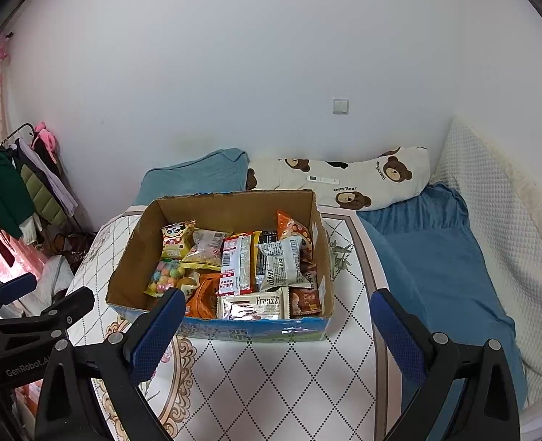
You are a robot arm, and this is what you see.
straight-line distance the blue bedspread at (442,262) to point (200,268) ... 40 in.
straight-line distance point (128,163) to point (435,127) ... 74 in.
straight-line distance point (228,233) to point (253,126) ... 30 in.
straight-line distance point (266,357) to point (195,68) ... 44 in.
the blue bedspread at (442,262) depth estimate ... 32 in.
point (435,127) distance to camera ... 39 in.
